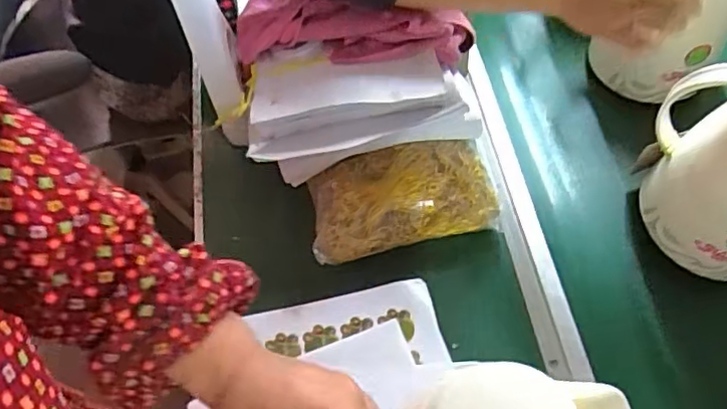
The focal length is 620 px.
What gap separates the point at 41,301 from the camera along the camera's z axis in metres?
0.348

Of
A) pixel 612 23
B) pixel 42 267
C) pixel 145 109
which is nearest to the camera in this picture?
pixel 42 267

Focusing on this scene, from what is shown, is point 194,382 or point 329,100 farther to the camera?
point 329,100

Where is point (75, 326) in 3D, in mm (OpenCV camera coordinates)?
(-166, 70, 367)

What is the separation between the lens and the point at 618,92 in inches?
27.62

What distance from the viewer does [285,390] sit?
14.82 inches

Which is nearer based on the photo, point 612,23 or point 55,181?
point 55,181

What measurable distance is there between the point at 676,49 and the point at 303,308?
0.477m

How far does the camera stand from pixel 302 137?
0.585 metres

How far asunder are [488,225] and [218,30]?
1.085 ft

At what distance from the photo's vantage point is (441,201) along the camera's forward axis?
1.975ft

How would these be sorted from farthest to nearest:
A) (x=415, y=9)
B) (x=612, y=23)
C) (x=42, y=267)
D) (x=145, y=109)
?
1. (x=145, y=109)
2. (x=415, y=9)
3. (x=612, y=23)
4. (x=42, y=267)

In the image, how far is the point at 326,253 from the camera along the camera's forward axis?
23.59 inches

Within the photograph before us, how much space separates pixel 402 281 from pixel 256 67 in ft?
0.837

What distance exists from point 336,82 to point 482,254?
0.227 m

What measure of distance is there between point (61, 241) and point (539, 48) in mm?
616

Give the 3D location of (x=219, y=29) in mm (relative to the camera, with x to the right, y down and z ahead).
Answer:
(-140, -171, 610)

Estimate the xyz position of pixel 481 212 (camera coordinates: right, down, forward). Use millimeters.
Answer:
(119, 8, 611)

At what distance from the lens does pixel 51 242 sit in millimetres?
340

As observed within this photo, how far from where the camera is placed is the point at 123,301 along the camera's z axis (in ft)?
1.167

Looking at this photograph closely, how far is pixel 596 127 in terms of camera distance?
2.356ft

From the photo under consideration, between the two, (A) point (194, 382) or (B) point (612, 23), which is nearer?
(A) point (194, 382)

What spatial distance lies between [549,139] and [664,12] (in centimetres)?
22.0
